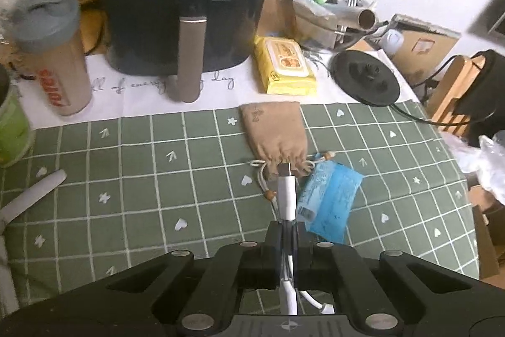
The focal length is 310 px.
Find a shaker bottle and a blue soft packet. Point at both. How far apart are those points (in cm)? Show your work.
Shaker bottle: pixel (43, 25), depth ≈ 23.5 cm
Blue soft packet: pixel (327, 197), depth ≈ 42.3 cm
Offset across the image ≈ 37.4 cm
Depth offset = 42.3 − 23.5 = 18.8 cm
Straight-line distance = √(offset across the image² + depth offset²) = √(37.4² + 18.8²) = 41.9 cm
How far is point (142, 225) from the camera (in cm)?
34.4
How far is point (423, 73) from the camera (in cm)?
114.4
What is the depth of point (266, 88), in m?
0.486
